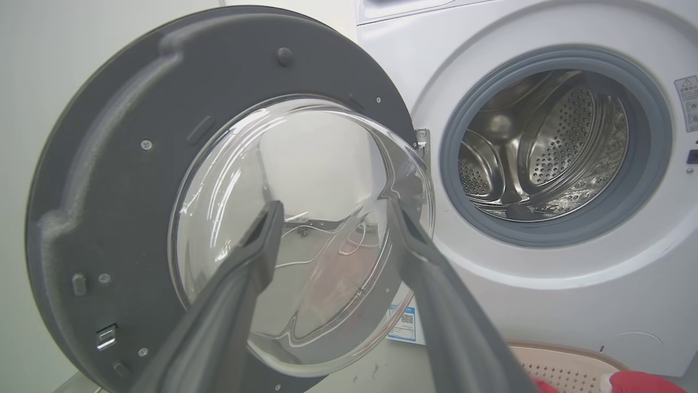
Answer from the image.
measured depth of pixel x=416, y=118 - 47.2 cm
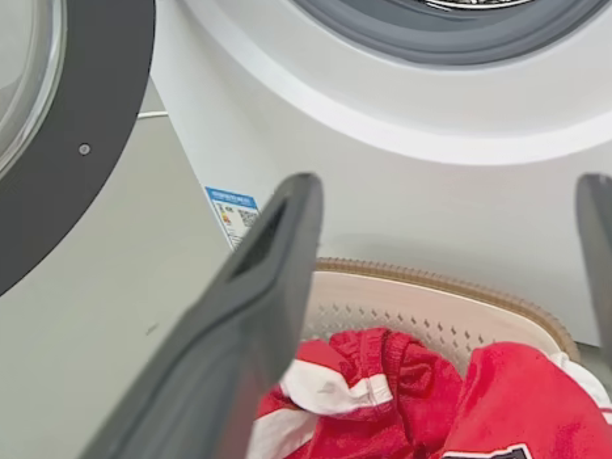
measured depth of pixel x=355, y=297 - 58.8 cm
